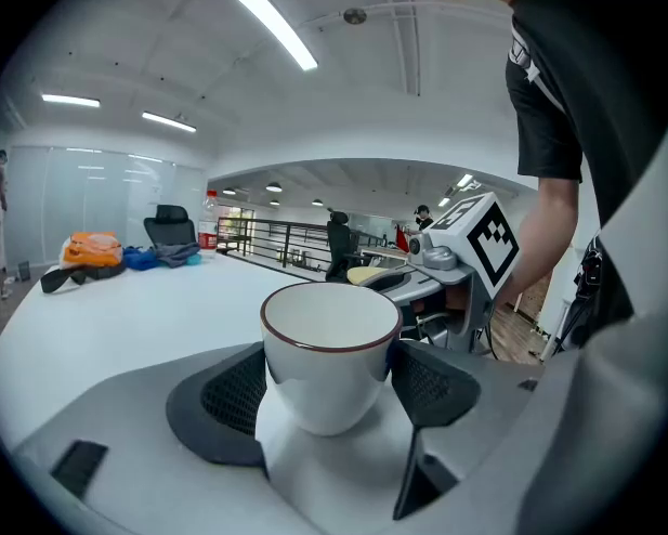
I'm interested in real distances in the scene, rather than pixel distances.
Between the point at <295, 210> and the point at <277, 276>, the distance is five hundred thirty-one centimetres.
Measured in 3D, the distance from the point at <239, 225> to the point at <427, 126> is four hundred seventy-nine centimetres.
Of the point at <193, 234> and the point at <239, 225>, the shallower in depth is the point at <193, 234>.
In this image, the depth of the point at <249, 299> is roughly twenty-nine centimetres.
